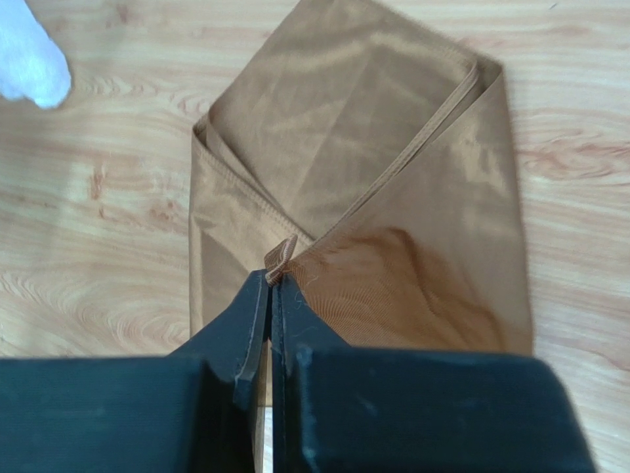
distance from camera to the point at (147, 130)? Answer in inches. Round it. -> 15
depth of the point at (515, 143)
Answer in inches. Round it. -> 12
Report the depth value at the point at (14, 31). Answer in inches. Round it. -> 14
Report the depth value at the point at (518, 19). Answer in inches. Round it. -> 12
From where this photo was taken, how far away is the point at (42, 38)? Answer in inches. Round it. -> 15
